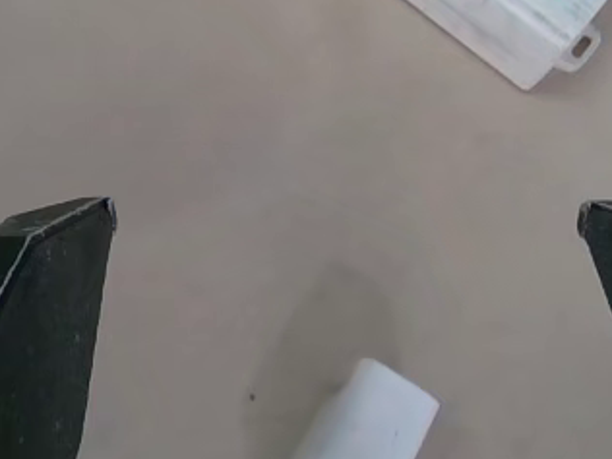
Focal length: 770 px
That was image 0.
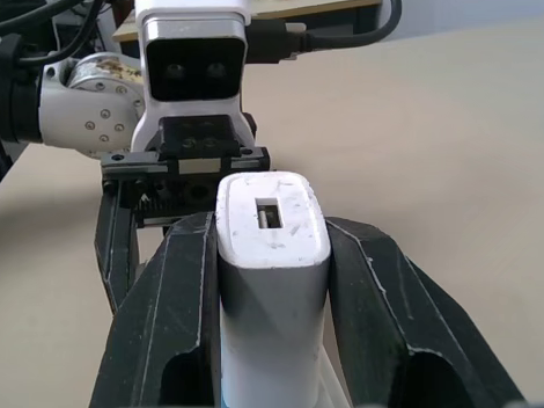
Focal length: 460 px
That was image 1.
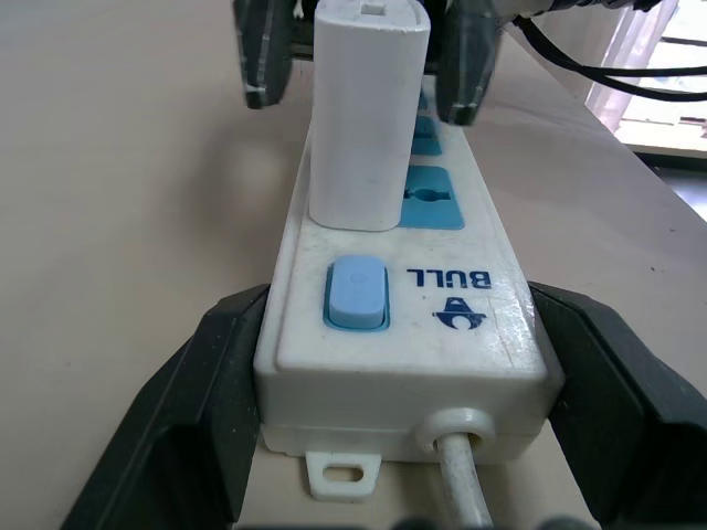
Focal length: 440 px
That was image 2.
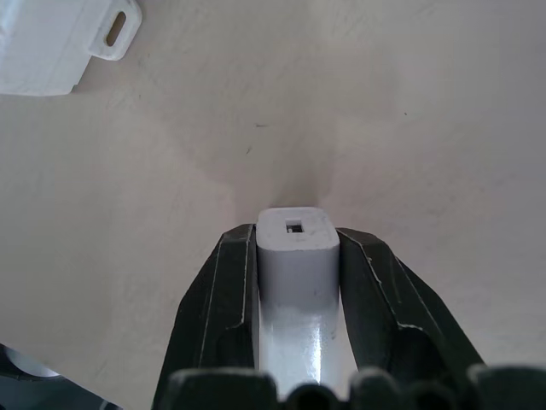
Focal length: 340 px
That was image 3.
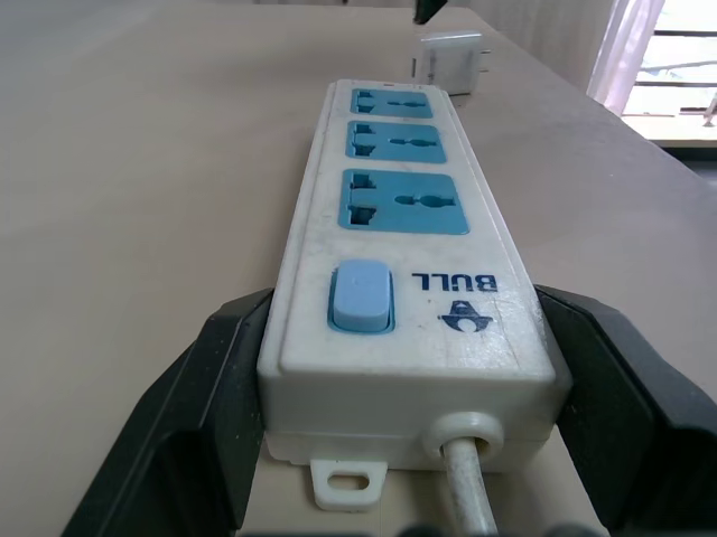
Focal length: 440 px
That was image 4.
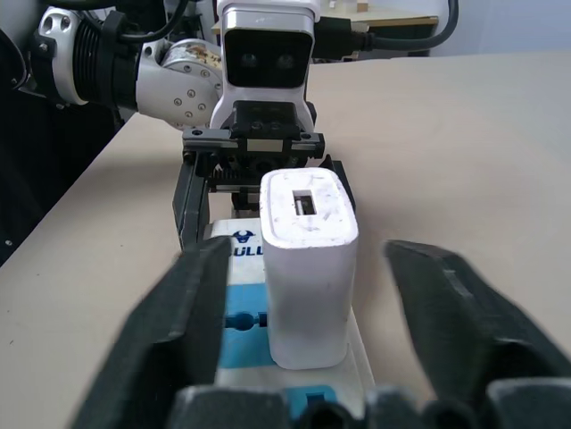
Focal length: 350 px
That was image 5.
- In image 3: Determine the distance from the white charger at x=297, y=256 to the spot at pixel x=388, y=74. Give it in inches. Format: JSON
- {"estimate_in": 2.4}
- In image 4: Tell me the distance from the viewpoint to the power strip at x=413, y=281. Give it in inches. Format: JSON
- {"estimate_in": 3.9}
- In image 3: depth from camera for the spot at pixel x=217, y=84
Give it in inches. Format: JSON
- {"estimate_in": 4.2}
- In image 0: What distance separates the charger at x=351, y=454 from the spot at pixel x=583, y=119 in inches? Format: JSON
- {"estimate_in": 5.7}
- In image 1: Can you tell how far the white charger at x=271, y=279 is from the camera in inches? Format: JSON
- {"estimate_in": 3.4}
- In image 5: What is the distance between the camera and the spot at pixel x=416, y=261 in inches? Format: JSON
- {"estimate_in": 3.7}
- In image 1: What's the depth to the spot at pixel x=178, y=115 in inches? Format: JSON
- {"estimate_in": 7.9}
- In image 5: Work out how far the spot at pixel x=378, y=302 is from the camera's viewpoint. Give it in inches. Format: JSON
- {"estimate_in": 6.6}
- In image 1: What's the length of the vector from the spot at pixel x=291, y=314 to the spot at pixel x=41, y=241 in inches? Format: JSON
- {"estimate_in": 9.3}
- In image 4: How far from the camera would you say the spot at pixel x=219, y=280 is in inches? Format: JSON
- {"estimate_in": 5.8}
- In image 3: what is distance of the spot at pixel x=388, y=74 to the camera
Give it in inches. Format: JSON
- {"estimate_in": 3.9}
